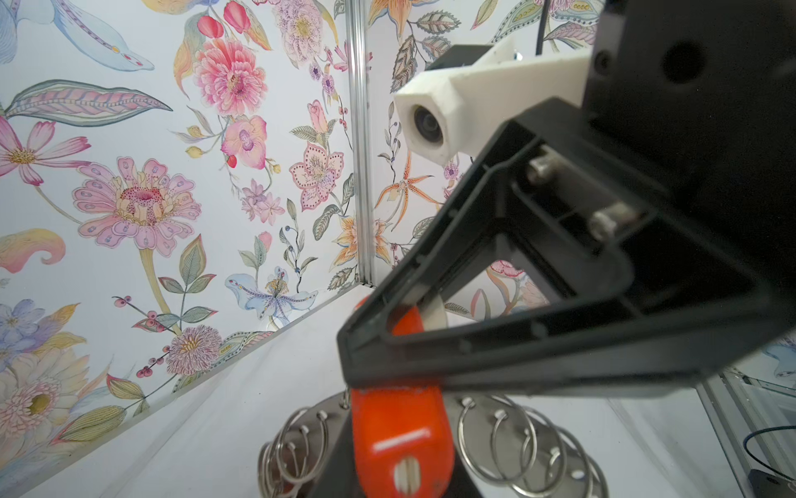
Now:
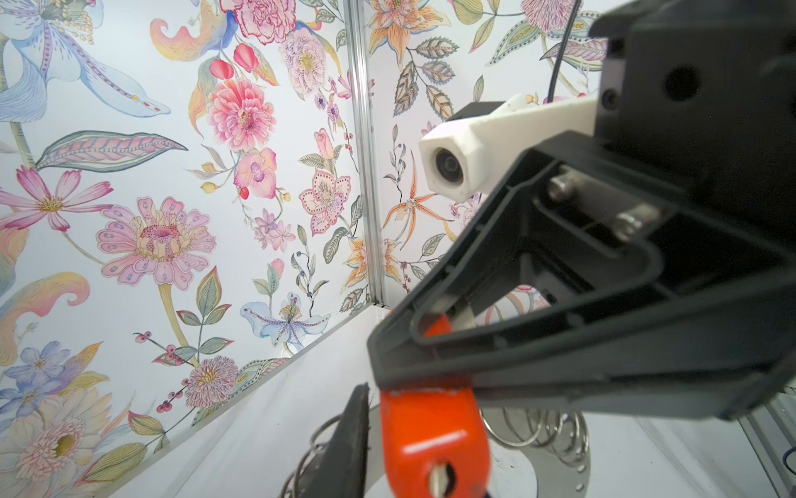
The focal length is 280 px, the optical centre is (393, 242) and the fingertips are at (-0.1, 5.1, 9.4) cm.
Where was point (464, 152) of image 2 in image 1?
[443, 111]
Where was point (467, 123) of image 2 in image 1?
[446, 75]
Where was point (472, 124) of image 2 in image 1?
[453, 77]
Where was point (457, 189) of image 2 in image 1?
[437, 150]
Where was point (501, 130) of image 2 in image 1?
[484, 86]
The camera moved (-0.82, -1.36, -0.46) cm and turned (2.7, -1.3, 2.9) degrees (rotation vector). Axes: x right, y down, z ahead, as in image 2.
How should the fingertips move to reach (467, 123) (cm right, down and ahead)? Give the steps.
In image 1: (446, 75)
Lens distortion: small
With the camera's turn undone = (446, 75) rotated by (-2.7, 1.3, -2.9) degrees = (443, 89)
Shift in y = 89 - 123 = -34 px
Pixels from centre = 89 - 242 = -153 px
Depth = (focal length * move down - pixels from centre * move ahead) / shift = (280 * (-1.36) - (-153) * (-0.46)) / (-34) = (-380.8 - 70.38) / (-34) = -451.18 / (-34) = 13.3 cm
Right of the camera: about 3.5 cm
Down from the camera: about -5.3 cm
Offset = (right, down, depth) - fingertips = (3.5, -5.3, 13.3) - (-0.1, 5.1, 9.4) = (3.6, -10.4, 3.9) cm
Between the fingers? no
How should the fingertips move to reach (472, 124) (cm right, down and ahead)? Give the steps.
In image 1: (453, 77)
Lens distortion: small
With the camera's turn undone = (453, 77) rotated by (-2.7, 1.3, -2.9) degrees = (450, 91)
Shift in y = 91 - 124 = -33 px
Pixels from centre = 91 - 242 = -151 px
Depth = (focal length * move down - pixels from centre * move ahead) / shift = (280 * (-1.36) - (-151) * (-0.46)) / (-33) = (-380.8 - 69.46) / (-33) = -450.26 / (-33) = 13.6 cm
Right of the camera: about 3.9 cm
Down from the camera: about -5.3 cm
Offset = (right, down, depth) - fingertips = (3.9, -5.3, 13.6) - (-0.1, 5.1, 9.4) = (4.0, -10.4, 4.2) cm
Between the fingers? no
